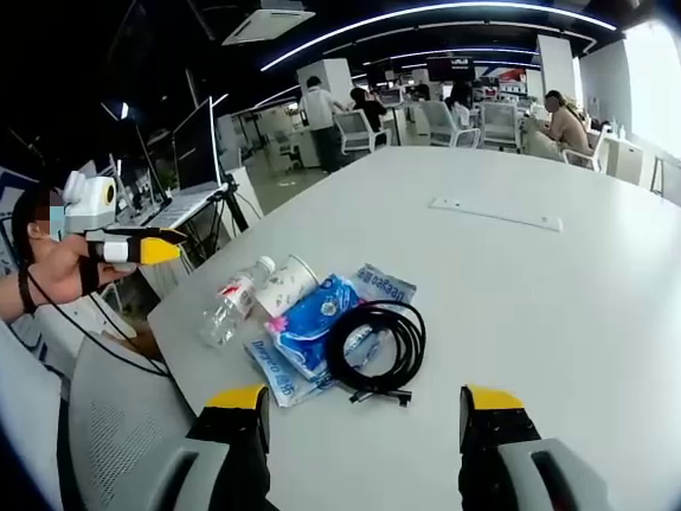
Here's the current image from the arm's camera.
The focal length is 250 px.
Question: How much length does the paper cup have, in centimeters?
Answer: 8.0 centimetres

